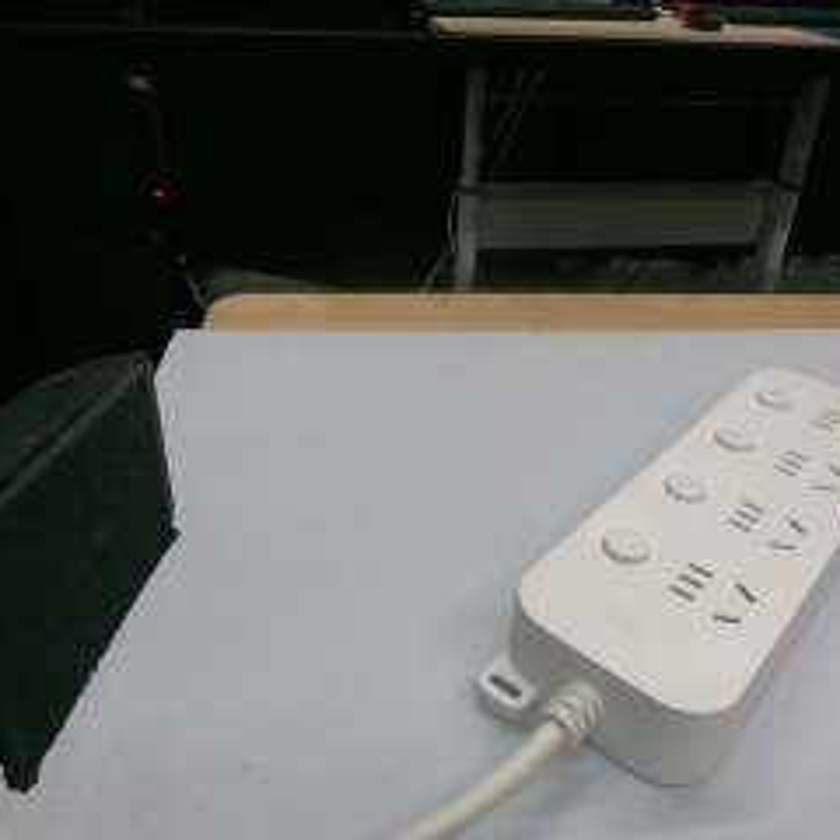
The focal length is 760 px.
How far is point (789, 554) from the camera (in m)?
0.244
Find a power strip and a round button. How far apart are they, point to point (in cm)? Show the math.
Power strip: at (666, 603), depth ~ 22.4 cm
Round button: at (624, 540), depth ~ 24.4 cm
Gap in the image plane ~ 1.7 cm
Depth gap = 24.4 - 22.4 = 2.0 cm
Straight-line distance = sqrt(gap in the image plane**2 + depth gap**2) = sqrt(1.7**2 + 2.0**2) = 2.6 cm
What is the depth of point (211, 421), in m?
0.354
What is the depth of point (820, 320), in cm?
52.1
